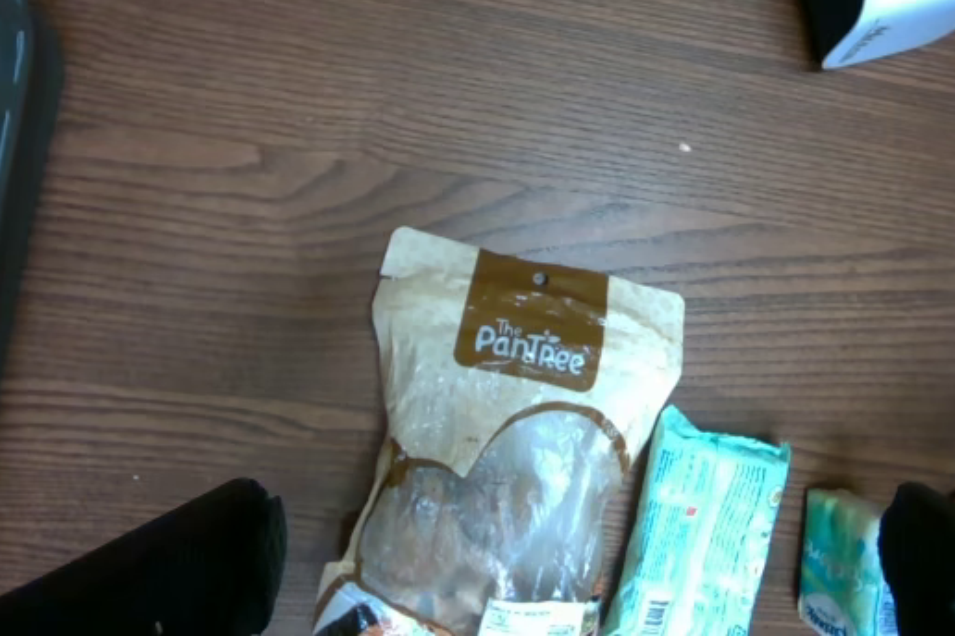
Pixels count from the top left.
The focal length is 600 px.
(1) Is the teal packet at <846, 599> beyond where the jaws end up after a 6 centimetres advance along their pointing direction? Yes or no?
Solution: yes
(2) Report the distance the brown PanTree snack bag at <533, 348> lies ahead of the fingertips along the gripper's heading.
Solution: approx. 17.8 centimetres
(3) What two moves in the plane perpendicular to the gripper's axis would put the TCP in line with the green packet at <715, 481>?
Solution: 7.7 centimetres right, 14.2 centimetres down
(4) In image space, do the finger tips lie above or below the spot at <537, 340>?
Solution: below
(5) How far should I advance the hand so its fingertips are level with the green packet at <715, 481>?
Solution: approx. 16.3 centimetres
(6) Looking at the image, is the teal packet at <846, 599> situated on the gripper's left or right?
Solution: right
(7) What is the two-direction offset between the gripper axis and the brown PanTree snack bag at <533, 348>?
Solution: 1.4 centimetres left, 7.3 centimetres down
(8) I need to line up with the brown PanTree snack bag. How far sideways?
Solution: 1.4 centimetres left
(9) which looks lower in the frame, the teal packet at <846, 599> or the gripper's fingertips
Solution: the teal packet at <846, 599>
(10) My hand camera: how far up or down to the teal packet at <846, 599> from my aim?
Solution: 19.5 centimetres down
